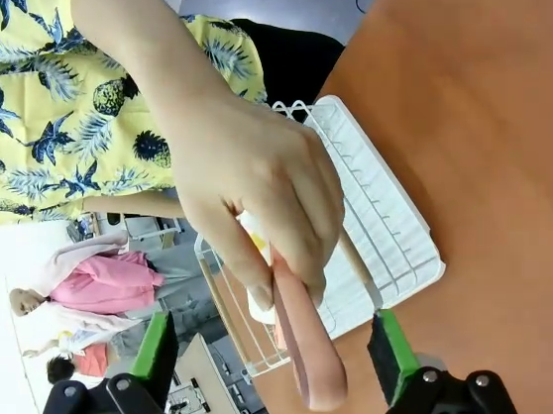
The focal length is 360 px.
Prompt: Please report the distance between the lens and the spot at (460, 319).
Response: Looks like 40.9 cm.

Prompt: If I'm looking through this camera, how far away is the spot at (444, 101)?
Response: About 38.3 cm.

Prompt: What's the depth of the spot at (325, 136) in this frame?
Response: Close to 52.9 cm.

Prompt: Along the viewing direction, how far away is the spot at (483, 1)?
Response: The camera is 30.3 cm from the spot at (483, 1).

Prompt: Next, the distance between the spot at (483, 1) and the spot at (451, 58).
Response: Around 8.2 cm.

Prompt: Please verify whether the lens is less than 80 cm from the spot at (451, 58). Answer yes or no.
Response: yes

